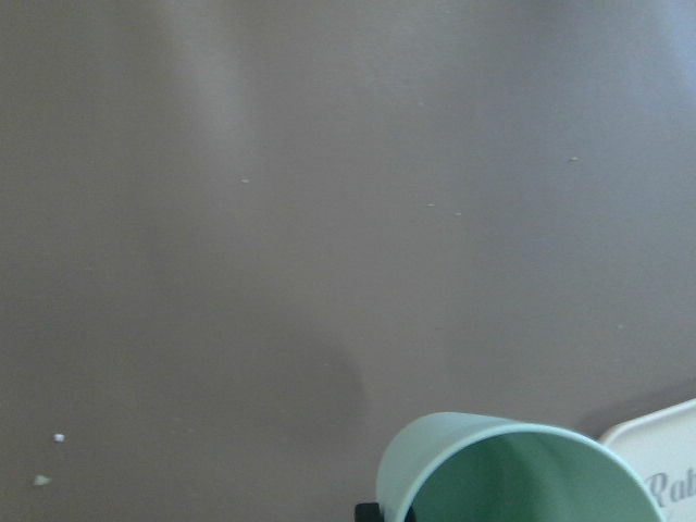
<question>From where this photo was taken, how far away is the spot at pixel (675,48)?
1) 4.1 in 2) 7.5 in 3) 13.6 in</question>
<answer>3)</answer>
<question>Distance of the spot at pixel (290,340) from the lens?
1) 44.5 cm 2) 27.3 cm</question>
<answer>2)</answer>
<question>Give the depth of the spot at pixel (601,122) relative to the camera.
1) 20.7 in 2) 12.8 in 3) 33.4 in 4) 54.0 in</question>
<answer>2)</answer>
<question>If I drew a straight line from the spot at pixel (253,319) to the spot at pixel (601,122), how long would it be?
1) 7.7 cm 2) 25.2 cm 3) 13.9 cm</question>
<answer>2)</answer>
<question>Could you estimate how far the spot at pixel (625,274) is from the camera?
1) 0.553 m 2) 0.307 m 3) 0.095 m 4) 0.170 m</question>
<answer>2)</answer>
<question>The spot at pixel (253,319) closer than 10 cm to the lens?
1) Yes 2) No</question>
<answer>2)</answer>
